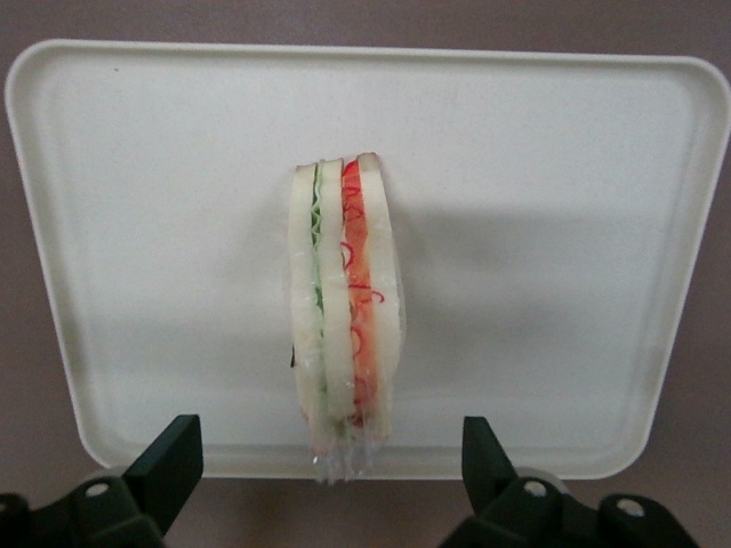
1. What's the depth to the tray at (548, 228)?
26.0 cm
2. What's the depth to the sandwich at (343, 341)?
18.9 cm
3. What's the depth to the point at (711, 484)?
32.1 cm
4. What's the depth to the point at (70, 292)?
26.7 cm
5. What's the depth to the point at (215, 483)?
31.6 cm
